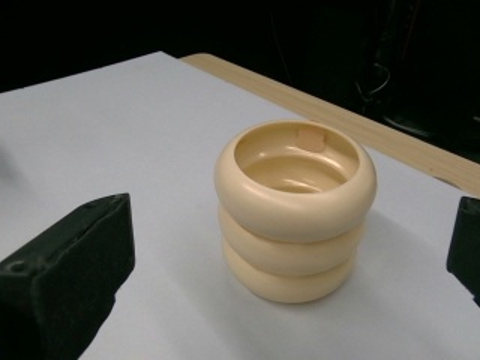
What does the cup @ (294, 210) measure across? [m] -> 0.093 metres
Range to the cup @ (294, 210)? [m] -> 0.178 metres
